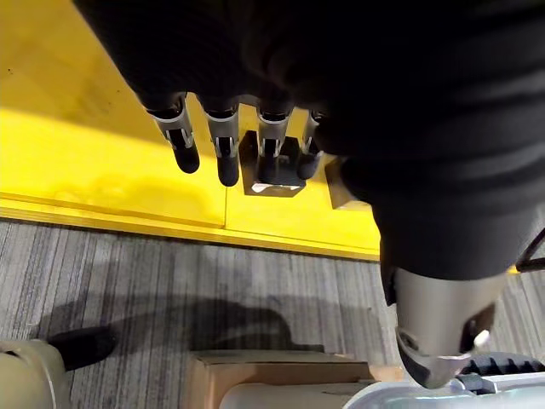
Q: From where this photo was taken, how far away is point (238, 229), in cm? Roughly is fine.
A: Close to 45 centimeters.
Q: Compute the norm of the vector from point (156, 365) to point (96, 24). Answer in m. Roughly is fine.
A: I'd say 0.59 meters.
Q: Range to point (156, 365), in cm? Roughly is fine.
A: Maybe 50 centimeters.
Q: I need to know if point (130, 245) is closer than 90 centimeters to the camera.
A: Yep
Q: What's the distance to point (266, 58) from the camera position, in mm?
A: Maybe 60 millimeters.
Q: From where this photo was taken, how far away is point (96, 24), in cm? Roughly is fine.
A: Its depth is about 6 centimeters.
